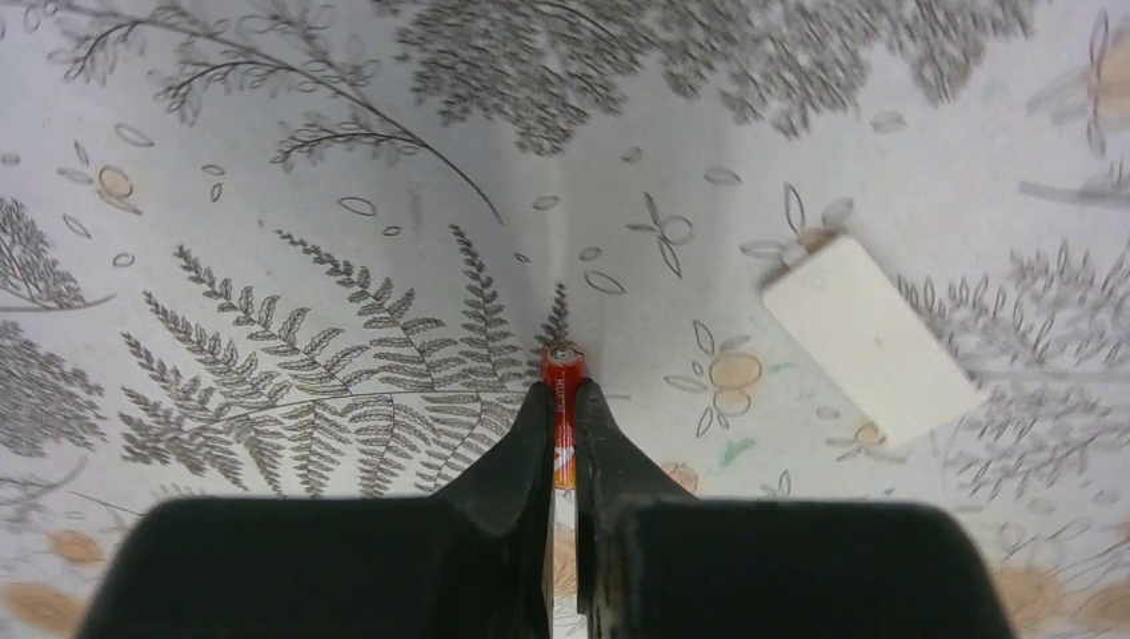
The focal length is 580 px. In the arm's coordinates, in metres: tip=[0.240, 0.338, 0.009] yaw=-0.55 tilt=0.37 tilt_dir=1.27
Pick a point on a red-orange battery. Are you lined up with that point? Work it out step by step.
Red-orange battery: at (563, 360)
Where the gripper would land: (569, 386)
Error right in the picture ≈ -0.002 m
Error up in the picture ≈ 0.008 m
Picture right, in the arm's axes = (cos(yaw), sin(yaw)) = (cos(-0.55), sin(-0.55)) = (0.853, -0.523)
Picture up, in the arm's axes = (-sin(yaw), cos(yaw)) = (0.523, 0.853)
Move = error right × picture right + error up × picture up = -0.002 × (0.853, -0.523) + 0.008 × (0.523, 0.853) = (0.002, 0.008) m
New position = tip + move = (0.240, 0.338) + (0.002, 0.008) = (0.242, 0.346) m
Length of the move = √(0.002² + 0.008²) = 0.008 m
Lined up (within 0.02 m)? 0.008 < 0.02, so yes
